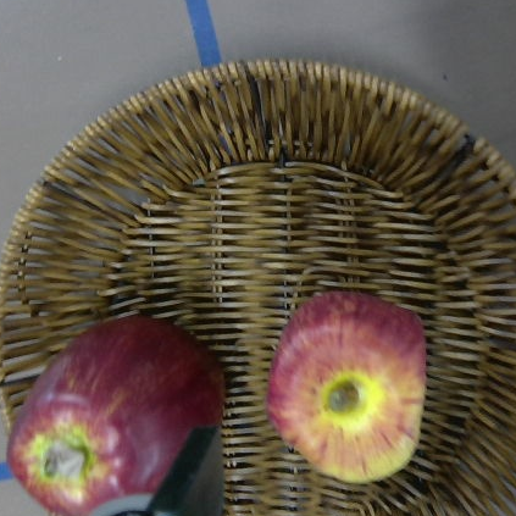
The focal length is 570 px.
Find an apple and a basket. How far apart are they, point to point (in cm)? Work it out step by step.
Apple: at (348, 366), depth: about 22.1 cm
Basket: at (242, 189), depth: about 27.5 cm
Offset across the image: about 9.1 cm
Depth offset = 27.5 - 22.1 = 5.4 cm
Straight-line distance = sqrt(offset across the image^2 + depth offset^2) = sqrt(9.1^2 + 5.4^2) = 10.6 cm
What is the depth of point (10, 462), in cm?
22.6
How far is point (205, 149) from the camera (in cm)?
26.6
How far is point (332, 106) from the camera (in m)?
0.25
